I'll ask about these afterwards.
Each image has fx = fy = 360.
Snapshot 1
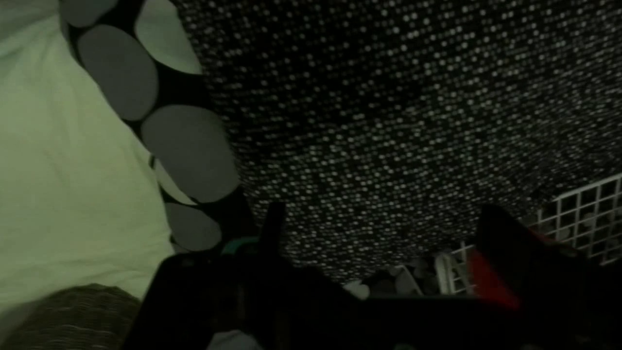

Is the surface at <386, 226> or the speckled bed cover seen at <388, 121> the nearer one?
speckled bed cover seen at <388, 121>
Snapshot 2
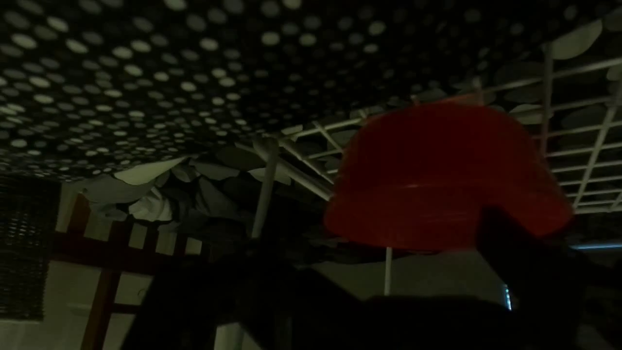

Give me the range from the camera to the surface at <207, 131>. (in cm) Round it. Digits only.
15
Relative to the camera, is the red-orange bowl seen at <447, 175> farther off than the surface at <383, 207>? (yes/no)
no
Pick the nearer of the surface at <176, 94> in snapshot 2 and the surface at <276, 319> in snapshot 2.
surface at <276, 319> in snapshot 2
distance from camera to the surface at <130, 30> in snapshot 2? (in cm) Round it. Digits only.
8
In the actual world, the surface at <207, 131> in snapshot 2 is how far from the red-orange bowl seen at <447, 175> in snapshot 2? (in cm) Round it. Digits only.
10
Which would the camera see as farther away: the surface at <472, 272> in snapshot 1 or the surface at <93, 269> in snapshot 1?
surface at <93, 269> in snapshot 1
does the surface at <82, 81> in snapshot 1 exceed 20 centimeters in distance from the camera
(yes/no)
yes
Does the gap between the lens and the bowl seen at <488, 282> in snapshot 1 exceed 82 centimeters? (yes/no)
no
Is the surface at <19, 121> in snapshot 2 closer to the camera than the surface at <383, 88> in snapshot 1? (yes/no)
yes
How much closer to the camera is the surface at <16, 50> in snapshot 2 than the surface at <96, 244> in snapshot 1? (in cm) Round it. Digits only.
48
